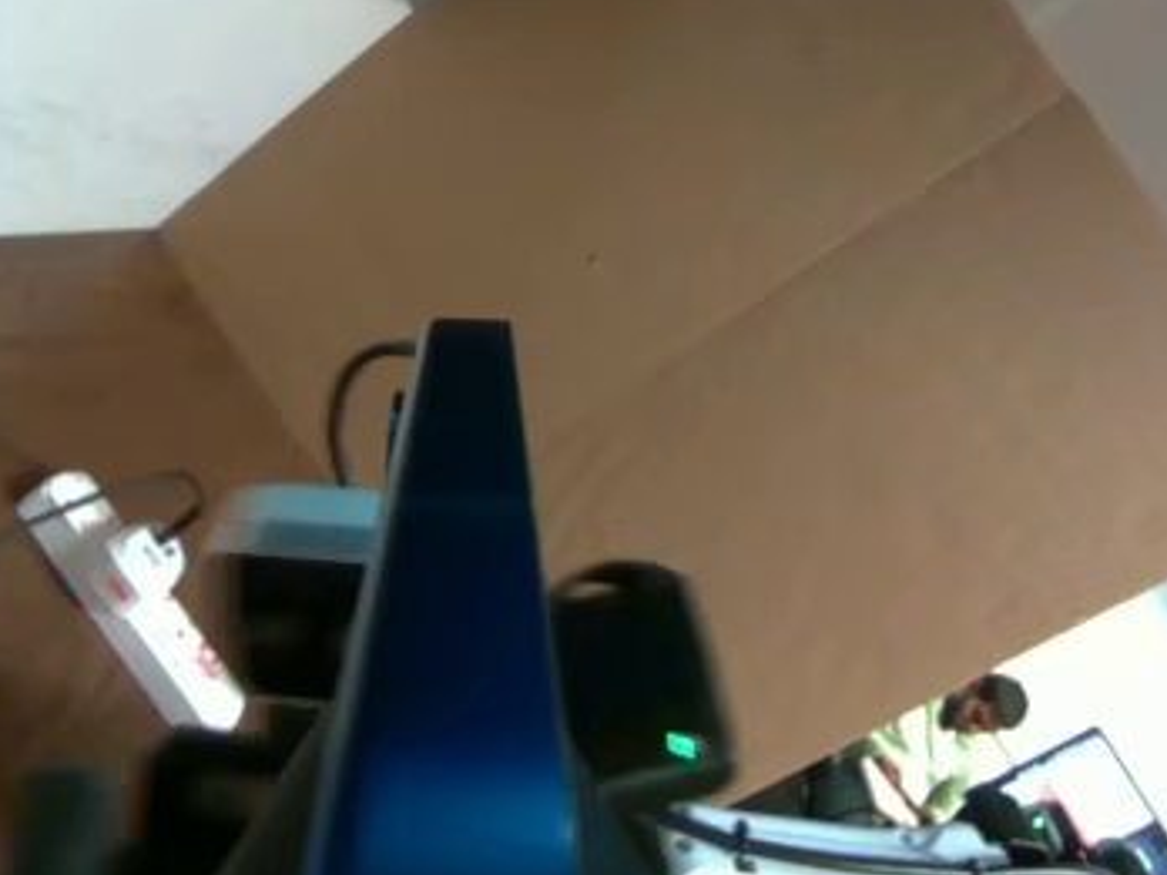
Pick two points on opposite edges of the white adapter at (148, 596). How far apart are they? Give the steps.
Physical span ≈ 6.4 cm
Edges: (102, 631), (183, 571)
Span in pixels = sqrt((183 - 102)^2 + (631 - 571)^2) = 101 px
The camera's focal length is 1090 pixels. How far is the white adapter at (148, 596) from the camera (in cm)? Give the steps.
Distance = focal length * physical span / span in pixels = 1090 * 6.4 / 101 = 69.1 cm
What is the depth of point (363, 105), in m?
1.057
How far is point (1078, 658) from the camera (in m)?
3.331
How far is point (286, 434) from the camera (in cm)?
112.8
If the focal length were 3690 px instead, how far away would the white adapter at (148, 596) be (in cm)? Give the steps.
Distance = focal length * physical span / span in pixels = 3690 * 6.4 / 101 = 233.8 cm
